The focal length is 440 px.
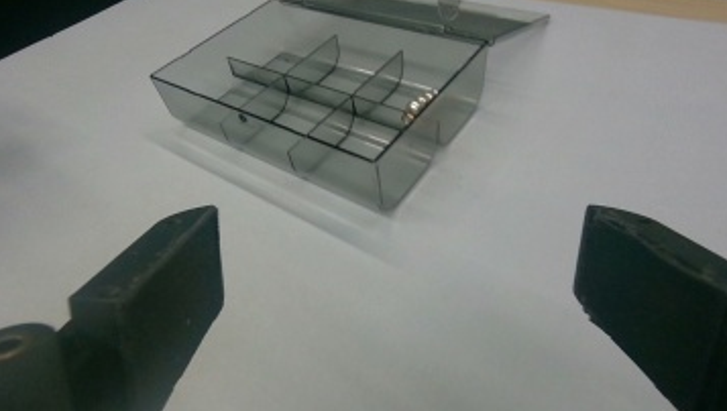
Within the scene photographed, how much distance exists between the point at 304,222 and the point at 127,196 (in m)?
0.122

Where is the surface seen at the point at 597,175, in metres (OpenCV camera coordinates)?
(0.126, -0.016, 0.239)

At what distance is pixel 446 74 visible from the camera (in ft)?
0.967

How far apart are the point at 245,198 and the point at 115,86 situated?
20.7cm

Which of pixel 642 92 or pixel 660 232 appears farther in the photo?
pixel 642 92

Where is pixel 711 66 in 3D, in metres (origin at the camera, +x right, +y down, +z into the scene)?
(0.227, -0.091, 0.289)

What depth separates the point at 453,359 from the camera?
183 millimetres

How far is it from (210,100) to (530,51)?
23.1 cm

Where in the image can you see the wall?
[416,106]

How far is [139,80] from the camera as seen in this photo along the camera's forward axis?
377 millimetres

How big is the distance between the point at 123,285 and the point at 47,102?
398mm

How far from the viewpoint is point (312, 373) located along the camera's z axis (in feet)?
0.612

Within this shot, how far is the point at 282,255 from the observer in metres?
0.230

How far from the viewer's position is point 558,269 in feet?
0.672

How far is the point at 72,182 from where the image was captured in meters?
0.294

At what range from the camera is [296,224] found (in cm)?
24.3

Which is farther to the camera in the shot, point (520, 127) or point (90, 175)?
point (90, 175)

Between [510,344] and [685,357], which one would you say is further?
[510,344]

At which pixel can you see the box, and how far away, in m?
(334, 90), 0.303 m
